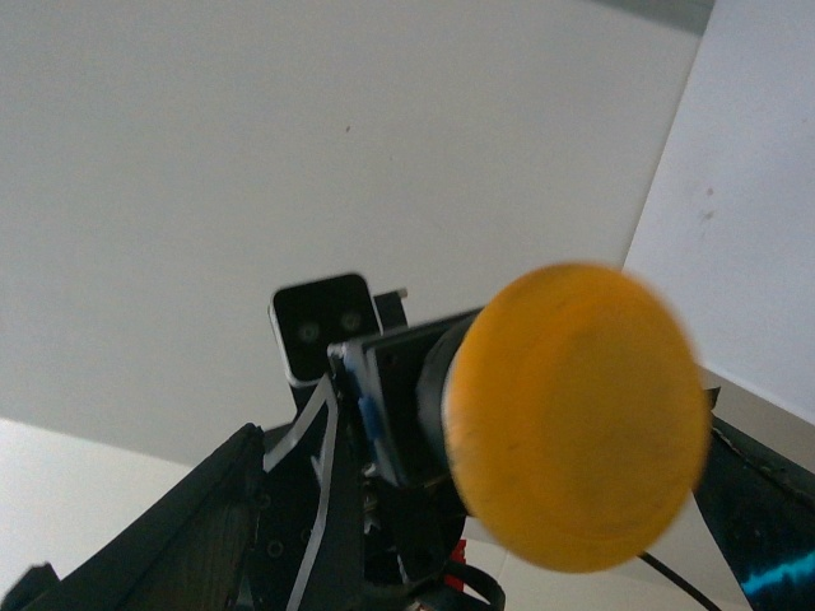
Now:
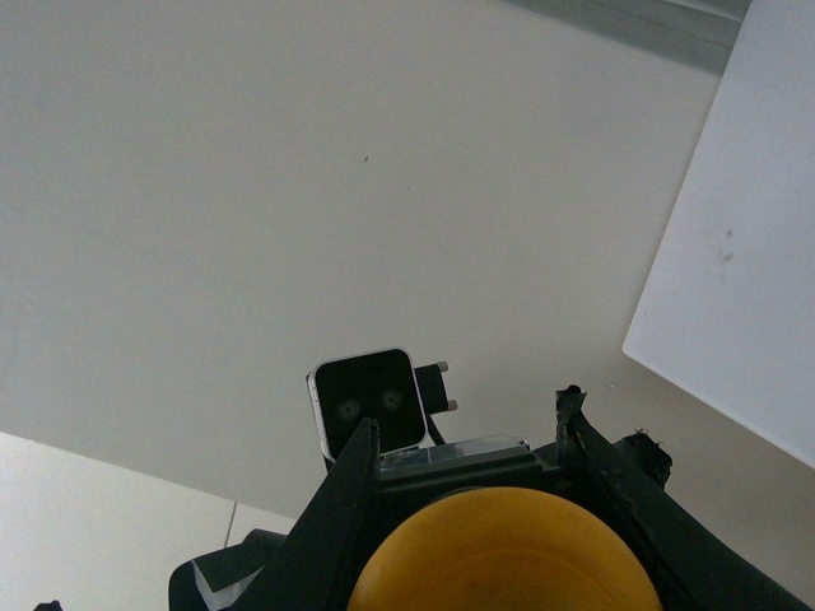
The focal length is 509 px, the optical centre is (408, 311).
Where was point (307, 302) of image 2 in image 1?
[294, 275]
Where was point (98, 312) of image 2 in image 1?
[84, 292]
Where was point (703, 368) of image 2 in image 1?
[686, 325]
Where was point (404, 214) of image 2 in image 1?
[388, 184]
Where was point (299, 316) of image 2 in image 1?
hidden
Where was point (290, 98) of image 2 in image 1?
[270, 69]
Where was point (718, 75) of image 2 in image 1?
[699, 35]
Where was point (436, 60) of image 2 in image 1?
[415, 26]
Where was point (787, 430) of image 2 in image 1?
[765, 378]
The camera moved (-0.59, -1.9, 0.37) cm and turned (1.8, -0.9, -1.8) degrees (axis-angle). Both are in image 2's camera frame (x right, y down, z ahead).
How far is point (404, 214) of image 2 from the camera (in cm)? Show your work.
Same point in image 1: (388, 184)
Lens distortion: small
With the camera's turn undone = (388, 184) rotated by (-1.8, 0.9, 1.8) degrees = (400, 200)
Parallax in y = 200 - 214 = -14 px
Pixels from centre = 200 - 311 = -111 px
Depth = (focal length * move down - pixels from centre * move ahead) / parallax = (509 * (-1.9) - (-111) * 0.37) / (-14) = (-967.1 - (-41.07)) / (-14) = -926.03 / (-14) = 66.1 cm
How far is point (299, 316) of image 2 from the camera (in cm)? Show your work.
Same point in image 1: hidden, so can't triangulate
Estimated depth ~ 67.2 cm
